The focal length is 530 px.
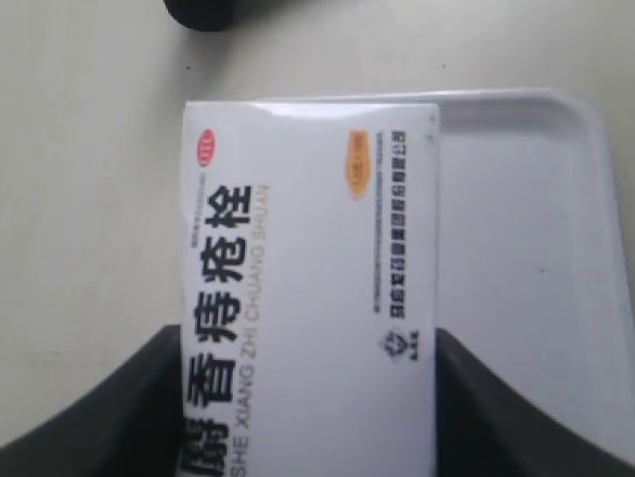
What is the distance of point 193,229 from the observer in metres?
0.101

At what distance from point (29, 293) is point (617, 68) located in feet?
1.054

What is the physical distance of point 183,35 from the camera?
0.319 metres

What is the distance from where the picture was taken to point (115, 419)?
0.074 metres

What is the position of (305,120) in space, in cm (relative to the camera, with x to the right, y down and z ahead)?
(-0.2, -2.3, 10.3)

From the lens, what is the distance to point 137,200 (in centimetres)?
28.9

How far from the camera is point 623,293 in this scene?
229 millimetres

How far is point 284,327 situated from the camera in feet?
0.317

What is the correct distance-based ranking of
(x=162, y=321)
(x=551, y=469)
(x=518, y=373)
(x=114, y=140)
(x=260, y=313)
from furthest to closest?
(x=114, y=140), (x=162, y=321), (x=518, y=373), (x=260, y=313), (x=551, y=469)

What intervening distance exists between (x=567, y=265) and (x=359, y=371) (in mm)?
178

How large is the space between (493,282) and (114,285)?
187 millimetres

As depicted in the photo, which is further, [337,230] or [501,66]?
[501,66]

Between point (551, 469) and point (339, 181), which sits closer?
point (551, 469)

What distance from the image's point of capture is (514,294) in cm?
24.0

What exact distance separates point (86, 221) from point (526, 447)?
0.271 meters

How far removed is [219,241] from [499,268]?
0.579 ft

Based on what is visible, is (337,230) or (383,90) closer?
(337,230)

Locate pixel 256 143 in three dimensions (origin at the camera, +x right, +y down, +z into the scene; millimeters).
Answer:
(-12, -18, 102)

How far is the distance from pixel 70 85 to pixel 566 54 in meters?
0.281

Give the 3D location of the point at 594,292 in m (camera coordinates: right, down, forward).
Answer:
(0.118, 0.023, 0.234)

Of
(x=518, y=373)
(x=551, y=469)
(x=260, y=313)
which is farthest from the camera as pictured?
(x=518, y=373)

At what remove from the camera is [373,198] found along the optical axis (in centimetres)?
10.0

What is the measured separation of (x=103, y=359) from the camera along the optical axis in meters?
0.265
